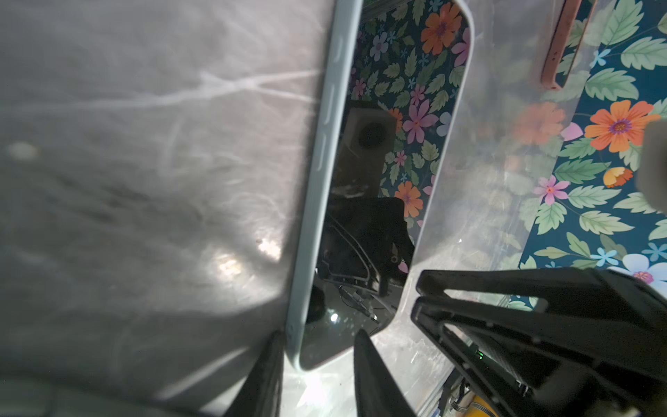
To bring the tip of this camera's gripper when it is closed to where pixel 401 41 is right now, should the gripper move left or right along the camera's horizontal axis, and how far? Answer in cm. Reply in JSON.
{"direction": "right", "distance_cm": 3.3}

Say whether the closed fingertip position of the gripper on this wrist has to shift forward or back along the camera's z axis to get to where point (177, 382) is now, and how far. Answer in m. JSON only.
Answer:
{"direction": "back", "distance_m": 0.022}

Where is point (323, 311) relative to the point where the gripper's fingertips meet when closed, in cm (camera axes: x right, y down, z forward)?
(0.2, -1.0, 0.8)

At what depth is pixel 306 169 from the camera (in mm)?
81

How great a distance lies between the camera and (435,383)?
0.321 meters

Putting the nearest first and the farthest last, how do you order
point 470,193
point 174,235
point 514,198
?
point 174,235
point 470,193
point 514,198

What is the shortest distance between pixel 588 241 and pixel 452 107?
670 mm

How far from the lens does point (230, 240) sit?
71 millimetres

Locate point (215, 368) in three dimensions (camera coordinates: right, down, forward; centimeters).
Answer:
(-3.6, 5.1, 8.0)

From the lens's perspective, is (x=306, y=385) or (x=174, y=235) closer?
(x=174, y=235)

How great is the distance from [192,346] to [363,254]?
0.074m

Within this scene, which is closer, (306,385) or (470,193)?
(306,385)

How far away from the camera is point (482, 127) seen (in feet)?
0.572

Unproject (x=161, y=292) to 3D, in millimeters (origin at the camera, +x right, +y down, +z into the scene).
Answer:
(-43, 20, 62)

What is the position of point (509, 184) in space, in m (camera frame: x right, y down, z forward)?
(0.227, -0.030, 0.277)

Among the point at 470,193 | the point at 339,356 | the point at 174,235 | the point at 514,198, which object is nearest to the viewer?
the point at 174,235

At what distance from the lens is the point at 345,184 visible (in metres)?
0.093

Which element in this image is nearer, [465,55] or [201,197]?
[201,197]

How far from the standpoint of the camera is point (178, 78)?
5.2 cm

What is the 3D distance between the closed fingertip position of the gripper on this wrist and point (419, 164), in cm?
9.0

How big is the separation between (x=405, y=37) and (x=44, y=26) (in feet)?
0.340

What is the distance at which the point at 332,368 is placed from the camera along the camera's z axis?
5.19 inches

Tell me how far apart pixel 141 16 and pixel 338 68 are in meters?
0.050

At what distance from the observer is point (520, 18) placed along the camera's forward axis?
6.37 inches

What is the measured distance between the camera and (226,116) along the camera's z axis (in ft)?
0.197

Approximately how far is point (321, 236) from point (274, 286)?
0.025 metres

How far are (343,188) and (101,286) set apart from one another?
7.6cm
